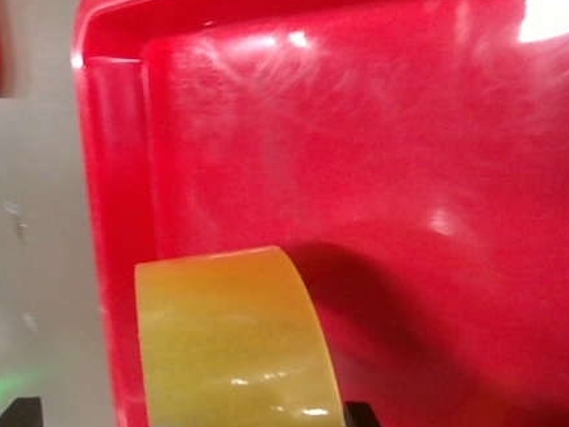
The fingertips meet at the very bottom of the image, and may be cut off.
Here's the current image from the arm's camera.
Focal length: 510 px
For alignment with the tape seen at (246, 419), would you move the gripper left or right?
With the gripper as reference, the tape seen at (246, 419) sits to the right.
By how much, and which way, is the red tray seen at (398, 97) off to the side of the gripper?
The left/right displacement of the red tray seen at (398, 97) relative to the tool tip is 6.2 cm right.
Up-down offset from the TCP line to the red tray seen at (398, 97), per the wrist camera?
Aligning the fingers with the red tray seen at (398, 97), as seen in the wrist camera, takes a vertical move of 10.0 cm up.
